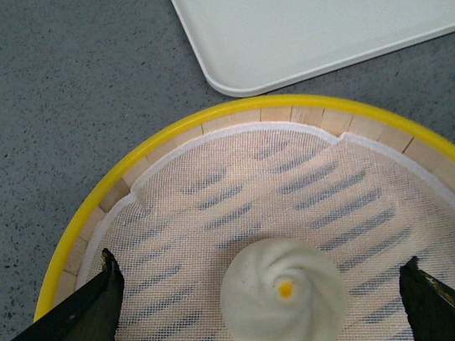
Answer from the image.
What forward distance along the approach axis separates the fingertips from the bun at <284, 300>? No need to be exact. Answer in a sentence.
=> For the fingertips to be even with the bun at <284, 300>, the arm must advance 2 centimetres.
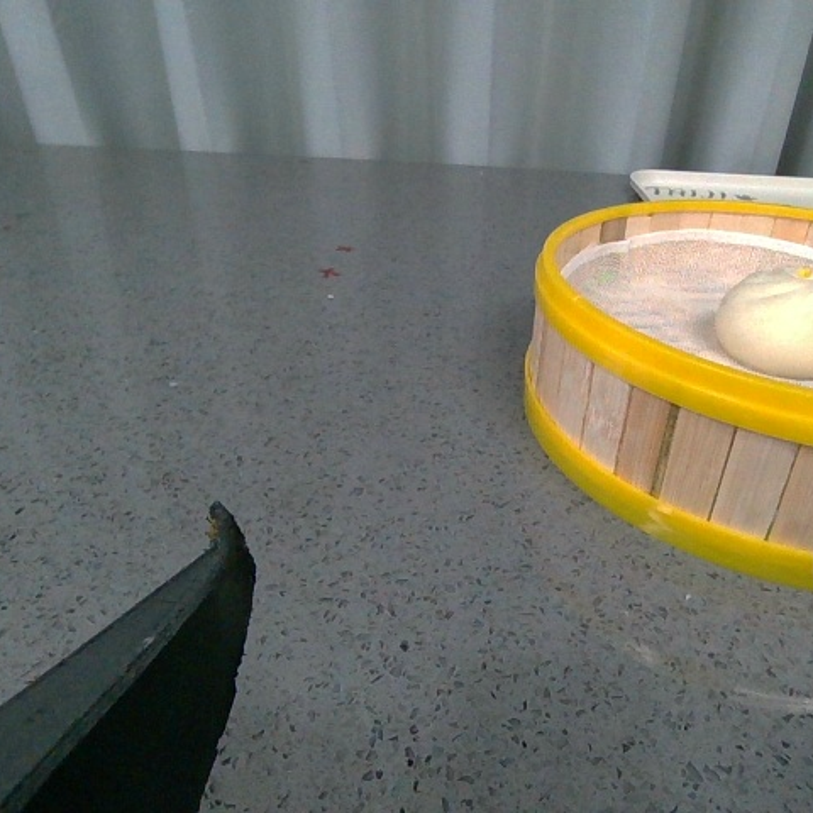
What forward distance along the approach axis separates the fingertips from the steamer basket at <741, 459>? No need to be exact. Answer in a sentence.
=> For the fingertips to be even with the steamer basket at <741, 459>, the arm must advance 9 centimetres.
